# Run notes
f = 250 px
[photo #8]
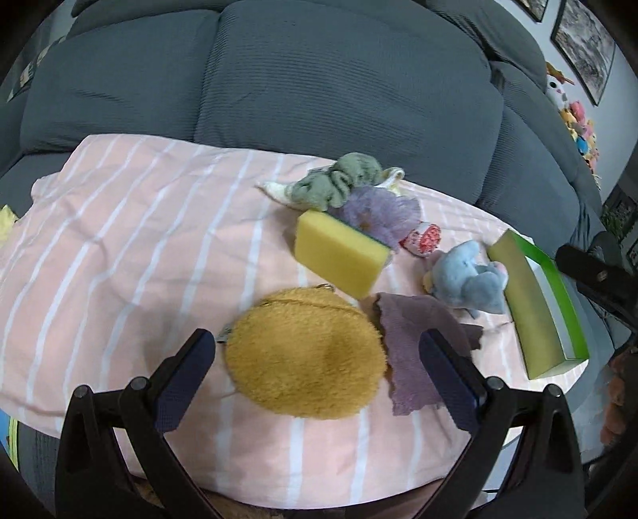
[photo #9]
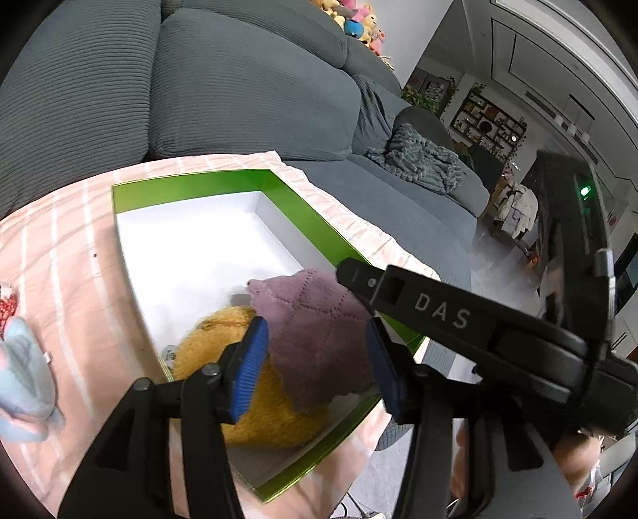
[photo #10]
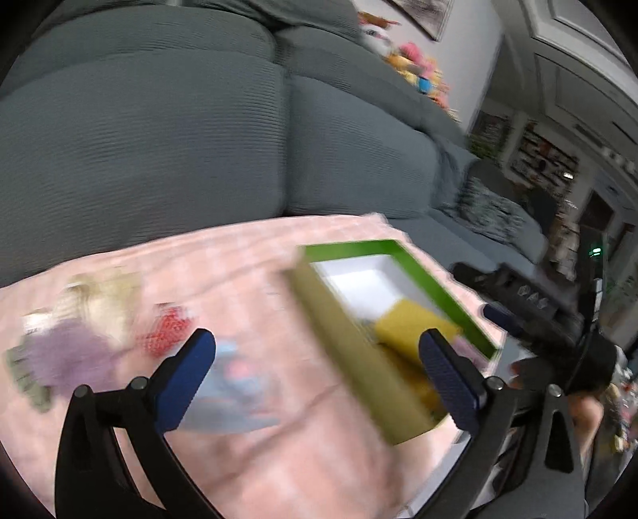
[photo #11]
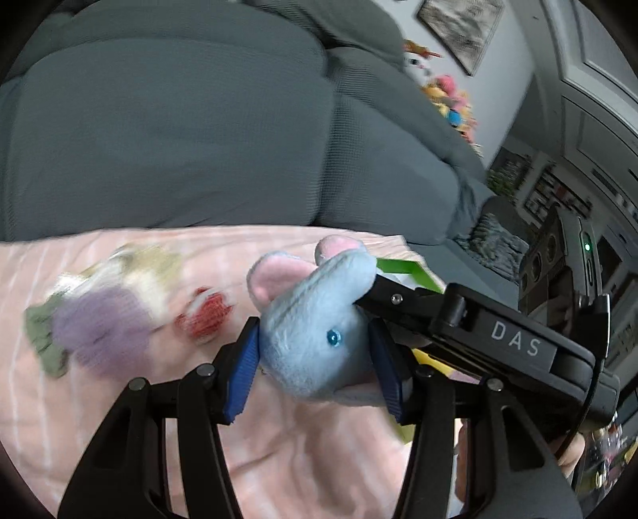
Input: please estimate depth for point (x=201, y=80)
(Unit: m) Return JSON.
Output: {"answer_m": 0.269}
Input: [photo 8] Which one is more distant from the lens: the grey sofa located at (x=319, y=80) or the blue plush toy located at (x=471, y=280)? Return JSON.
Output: {"answer": "grey sofa"}
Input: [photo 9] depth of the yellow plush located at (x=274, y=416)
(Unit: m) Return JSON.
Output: {"answer_m": 0.135}
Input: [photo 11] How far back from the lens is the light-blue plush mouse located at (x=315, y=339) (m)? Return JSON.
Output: {"answer_m": 0.106}
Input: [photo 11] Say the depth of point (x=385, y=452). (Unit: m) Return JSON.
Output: {"answer_m": 0.207}
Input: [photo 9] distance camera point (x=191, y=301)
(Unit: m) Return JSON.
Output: {"answer_m": 0.203}
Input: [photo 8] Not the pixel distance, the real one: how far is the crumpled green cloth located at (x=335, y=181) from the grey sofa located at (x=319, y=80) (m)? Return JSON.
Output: {"answer_m": 0.271}
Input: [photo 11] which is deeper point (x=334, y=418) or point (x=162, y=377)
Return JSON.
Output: {"answer": "point (x=334, y=418)"}
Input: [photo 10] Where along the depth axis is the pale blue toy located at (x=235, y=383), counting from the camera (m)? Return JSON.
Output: {"answer_m": 0.223}
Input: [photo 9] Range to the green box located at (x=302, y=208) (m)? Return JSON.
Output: {"answer_m": 0.276}
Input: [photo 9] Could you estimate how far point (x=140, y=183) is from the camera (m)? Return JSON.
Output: {"answer_m": 0.182}
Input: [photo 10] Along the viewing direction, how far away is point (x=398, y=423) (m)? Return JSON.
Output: {"answer_m": 0.183}
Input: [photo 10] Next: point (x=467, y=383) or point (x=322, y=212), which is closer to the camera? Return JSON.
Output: {"answer": "point (x=467, y=383)"}
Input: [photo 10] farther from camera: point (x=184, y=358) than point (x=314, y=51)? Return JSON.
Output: {"answer": false}
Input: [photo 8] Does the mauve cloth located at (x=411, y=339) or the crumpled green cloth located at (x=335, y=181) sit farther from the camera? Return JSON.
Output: {"answer": "crumpled green cloth"}
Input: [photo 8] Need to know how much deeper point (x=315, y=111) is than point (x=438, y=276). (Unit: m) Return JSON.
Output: {"answer_m": 0.136}
